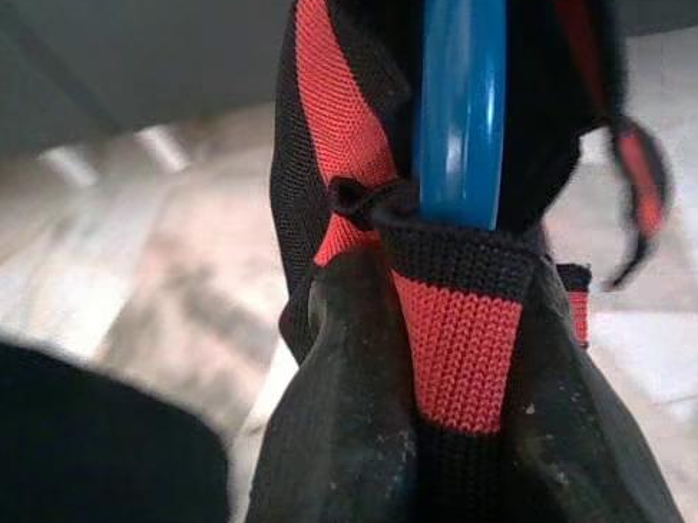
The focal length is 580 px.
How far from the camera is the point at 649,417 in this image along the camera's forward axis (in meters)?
0.693

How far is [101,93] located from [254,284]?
13.82 inches

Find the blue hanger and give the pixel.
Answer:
(460,82)

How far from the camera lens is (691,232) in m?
0.786

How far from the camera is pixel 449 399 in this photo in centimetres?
6.0

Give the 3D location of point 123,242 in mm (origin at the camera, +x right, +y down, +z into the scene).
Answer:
(-389, -32, 1018)

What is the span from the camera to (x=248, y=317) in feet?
2.957

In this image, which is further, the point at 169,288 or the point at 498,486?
the point at 169,288

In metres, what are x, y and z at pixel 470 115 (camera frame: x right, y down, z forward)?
(0.014, -0.016, 0.063)

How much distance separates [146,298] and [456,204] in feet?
3.152

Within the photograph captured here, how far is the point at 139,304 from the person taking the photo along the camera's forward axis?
96.0cm

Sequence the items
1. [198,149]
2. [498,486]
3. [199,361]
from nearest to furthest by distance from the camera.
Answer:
[498,486] < [199,361] < [198,149]

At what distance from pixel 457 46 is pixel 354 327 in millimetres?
34

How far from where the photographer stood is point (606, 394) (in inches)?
2.33

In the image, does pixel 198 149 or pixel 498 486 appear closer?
pixel 498 486

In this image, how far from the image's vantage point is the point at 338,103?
9.6 cm

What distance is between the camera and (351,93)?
0.092m
